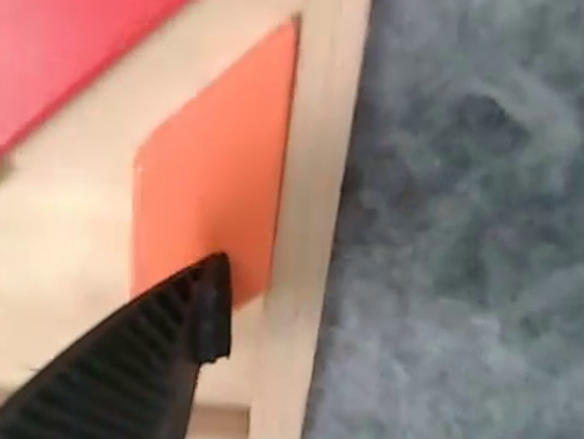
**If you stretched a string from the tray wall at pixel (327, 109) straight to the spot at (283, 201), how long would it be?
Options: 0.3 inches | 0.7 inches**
0.7 inches

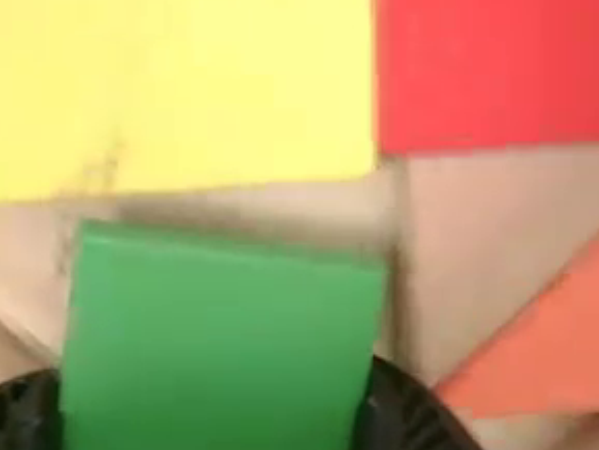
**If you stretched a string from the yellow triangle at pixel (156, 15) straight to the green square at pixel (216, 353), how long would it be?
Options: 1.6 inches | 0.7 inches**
1.6 inches

